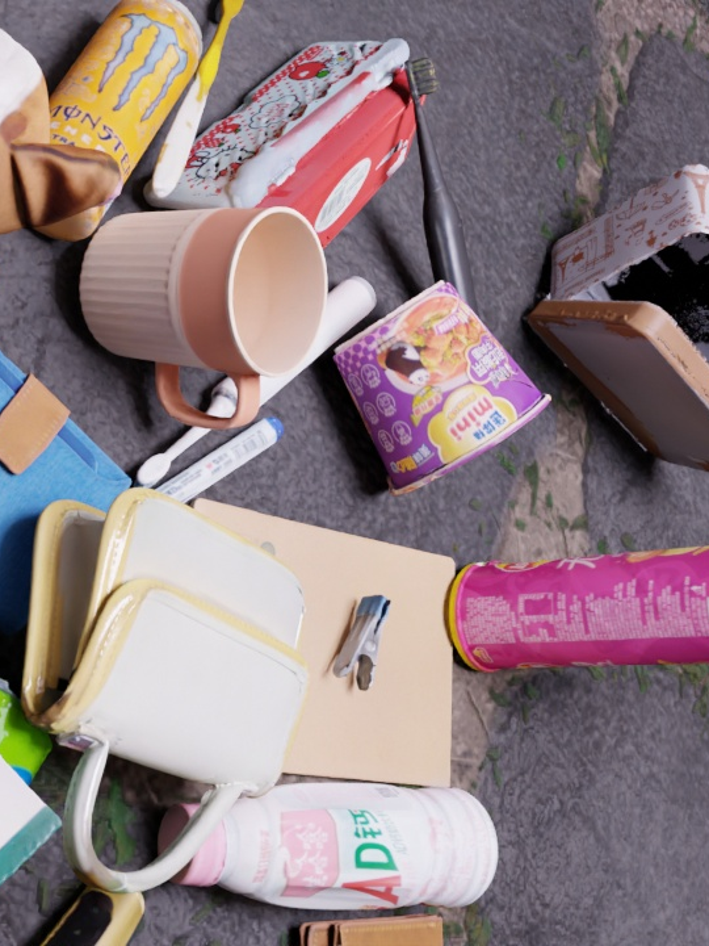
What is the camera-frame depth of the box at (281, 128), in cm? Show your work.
Opposite edges: (147, 199), (406, 43)
Physical span parallel to the image plane ≈ 18.4 cm
Span in the image = √((406 − 147)² + (199 − 43)²) = 302 px
Focal length ≈ 1200 px
Distance = focal length × physical span ÷ span in the image = 1200 × 18.4 ÷ 302 = 73.1 cm
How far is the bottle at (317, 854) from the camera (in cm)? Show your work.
Opposite edges: (195, 854), (499, 854)
Physical span parallel to the image plane ≈ 16.6 cm
Span in the image = 499 − 195 = 304 px
Distance = focal length × physical span ÷ span in the image = 1200 × 16.6 ÷ 304 = 65.5 cm
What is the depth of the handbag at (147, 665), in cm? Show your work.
Opposite edges: (149, 489), (149, 890)
Physical span parallel to the image plane ≈ 19.0 cm
Span in the image = 890 − 489 = 401 px
Distance = focal length × physical span ÷ span in the image = 1200 × 19.0 ÷ 401 = 56.9 cm
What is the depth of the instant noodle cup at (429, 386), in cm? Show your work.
Opposite edges: (393, 493), (546, 394)
Physical span parallel to the image plane ≈ 11.2 cm
Span in the image = √((546 − 393)² + (493 − 394)²) = 182 px
Distance = focal length × physical span ÷ span in the image = 1200 × 11.2 ÷ 182 = 73.8 cm
